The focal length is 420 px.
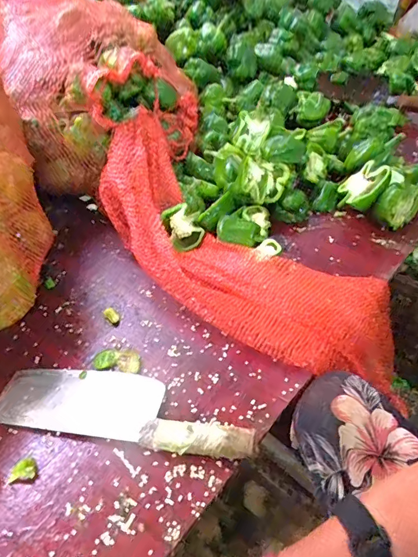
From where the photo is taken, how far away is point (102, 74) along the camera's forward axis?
28.81 inches

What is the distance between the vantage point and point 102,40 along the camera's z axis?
77.7 cm

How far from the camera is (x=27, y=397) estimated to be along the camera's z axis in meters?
0.524

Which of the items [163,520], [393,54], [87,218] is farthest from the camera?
[393,54]

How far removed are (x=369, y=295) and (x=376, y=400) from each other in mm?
249

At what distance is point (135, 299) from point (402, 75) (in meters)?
0.716

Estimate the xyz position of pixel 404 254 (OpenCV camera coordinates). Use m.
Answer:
(0.311, -0.037, 0.652)

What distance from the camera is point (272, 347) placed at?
54.0 centimetres

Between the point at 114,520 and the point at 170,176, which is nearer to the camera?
the point at 114,520

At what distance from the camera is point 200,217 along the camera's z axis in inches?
27.57

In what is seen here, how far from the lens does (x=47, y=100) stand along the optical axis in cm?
73.1

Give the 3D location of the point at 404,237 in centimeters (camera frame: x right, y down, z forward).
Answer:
(32.1, -6.6, 67.6)

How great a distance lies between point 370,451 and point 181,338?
303mm

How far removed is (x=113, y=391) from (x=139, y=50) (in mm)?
598

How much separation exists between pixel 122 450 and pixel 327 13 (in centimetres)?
110.5

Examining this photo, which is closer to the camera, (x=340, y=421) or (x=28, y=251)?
(x=340, y=421)

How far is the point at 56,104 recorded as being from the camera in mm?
732

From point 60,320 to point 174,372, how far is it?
0.200 metres

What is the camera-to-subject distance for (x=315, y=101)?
0.889m

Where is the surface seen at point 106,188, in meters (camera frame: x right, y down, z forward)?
(-0.168, -0.145, 0.720)

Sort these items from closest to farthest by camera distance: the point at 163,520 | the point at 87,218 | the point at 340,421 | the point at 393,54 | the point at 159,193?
the point at 340,421 → the point at 163,520 → the point at 159,193 → the point at 87,218 → the point at 393,54

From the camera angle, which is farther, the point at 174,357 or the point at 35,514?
the point at 174,357

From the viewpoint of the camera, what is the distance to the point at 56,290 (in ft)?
2.214
